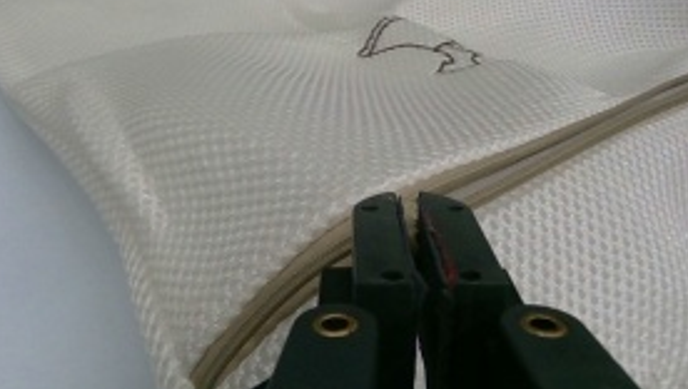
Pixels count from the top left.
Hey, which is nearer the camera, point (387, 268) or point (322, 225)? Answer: Point (387, 268)
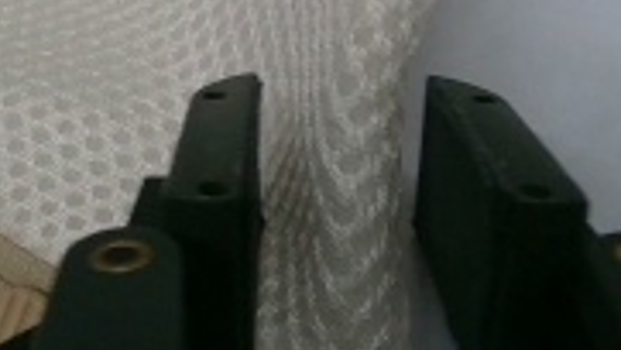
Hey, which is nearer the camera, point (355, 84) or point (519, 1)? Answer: Point (355, 84)
